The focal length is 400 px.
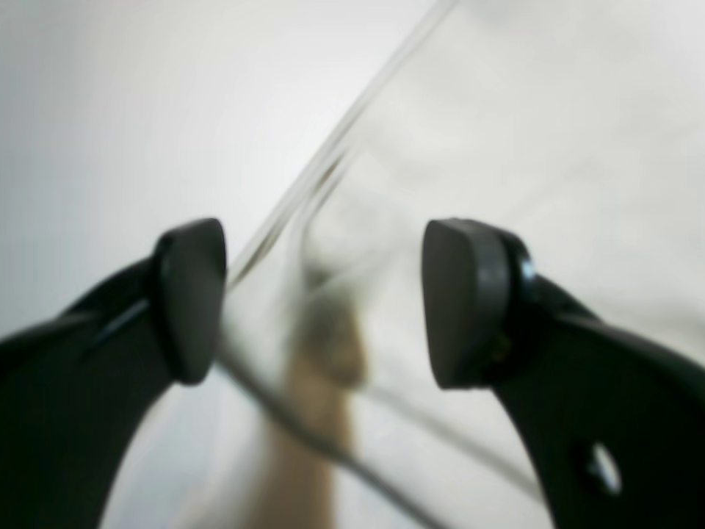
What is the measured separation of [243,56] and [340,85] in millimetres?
40

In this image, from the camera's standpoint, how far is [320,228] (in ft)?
0.52

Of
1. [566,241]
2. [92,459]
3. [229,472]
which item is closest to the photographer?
[92,459]

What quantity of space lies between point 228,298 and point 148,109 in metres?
0.08

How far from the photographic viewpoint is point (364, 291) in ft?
0.52

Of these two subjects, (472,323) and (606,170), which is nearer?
(472,323)

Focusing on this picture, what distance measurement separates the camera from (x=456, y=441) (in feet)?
0.53

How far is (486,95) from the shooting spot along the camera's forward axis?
18.7cm

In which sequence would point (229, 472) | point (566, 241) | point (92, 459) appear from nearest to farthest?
point (92, 459) → point (229, 472) → point (566, 241)

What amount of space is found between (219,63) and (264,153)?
0.128 feet

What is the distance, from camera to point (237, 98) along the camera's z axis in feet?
0.50

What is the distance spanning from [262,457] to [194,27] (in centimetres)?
16.4

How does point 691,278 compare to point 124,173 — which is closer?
point 124,173

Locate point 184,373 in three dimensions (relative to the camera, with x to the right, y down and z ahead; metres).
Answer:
(-0.037, 0.024, 0.086)

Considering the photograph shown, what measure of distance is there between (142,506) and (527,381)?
0.13 m

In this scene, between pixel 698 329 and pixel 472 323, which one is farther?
pixel 698 329

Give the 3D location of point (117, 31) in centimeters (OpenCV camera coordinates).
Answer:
(-8.8, -8.7, 14.4)

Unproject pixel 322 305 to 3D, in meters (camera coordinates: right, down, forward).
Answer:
(-0.012, 0.016, 0.153)

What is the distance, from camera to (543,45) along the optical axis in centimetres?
19.9

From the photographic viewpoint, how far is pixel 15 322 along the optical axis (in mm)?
124

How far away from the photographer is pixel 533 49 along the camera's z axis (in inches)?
7.77

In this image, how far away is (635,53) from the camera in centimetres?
21.7

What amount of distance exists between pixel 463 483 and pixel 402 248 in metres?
0.10
